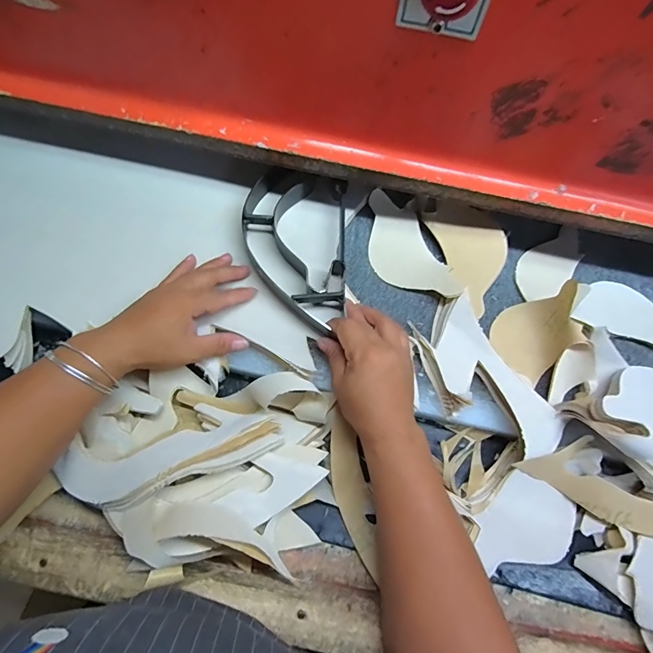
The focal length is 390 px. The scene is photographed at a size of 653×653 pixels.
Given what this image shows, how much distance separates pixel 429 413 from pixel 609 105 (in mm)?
310

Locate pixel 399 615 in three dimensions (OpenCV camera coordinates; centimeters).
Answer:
(5.6, 22.4, 30.0)

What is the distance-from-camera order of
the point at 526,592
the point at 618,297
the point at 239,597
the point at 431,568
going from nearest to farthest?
the point at 431,568 → the point at 239,597 → the point at 526,592 → the point at 618,297

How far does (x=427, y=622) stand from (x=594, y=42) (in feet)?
1.400

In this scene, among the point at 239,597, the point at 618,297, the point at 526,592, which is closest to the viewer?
the point at 239,597

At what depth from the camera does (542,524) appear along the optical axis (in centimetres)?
40.1

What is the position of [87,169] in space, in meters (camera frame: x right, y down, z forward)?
(-0.300, -0.197, 0.485)

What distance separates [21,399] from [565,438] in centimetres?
49.9

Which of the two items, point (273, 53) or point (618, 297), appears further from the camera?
point (618, 297)

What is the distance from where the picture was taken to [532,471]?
0.401m

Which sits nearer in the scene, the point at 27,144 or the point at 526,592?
the point at 526,592

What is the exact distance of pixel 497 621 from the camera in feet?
0.936

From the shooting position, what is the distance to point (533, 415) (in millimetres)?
396

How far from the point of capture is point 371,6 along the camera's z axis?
282mm

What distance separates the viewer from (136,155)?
0.470m

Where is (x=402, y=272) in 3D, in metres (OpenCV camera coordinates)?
(0.090, -0.064, 0.458)

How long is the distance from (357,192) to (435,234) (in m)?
0.108

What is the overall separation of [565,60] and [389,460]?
0.340 metres

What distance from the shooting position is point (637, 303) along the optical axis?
0.450m

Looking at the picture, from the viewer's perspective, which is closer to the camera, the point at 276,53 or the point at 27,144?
the point at 276,53

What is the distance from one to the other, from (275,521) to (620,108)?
1.510ft

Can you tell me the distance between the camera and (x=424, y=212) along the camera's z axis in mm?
468

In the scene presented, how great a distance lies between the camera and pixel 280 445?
0.386 metres
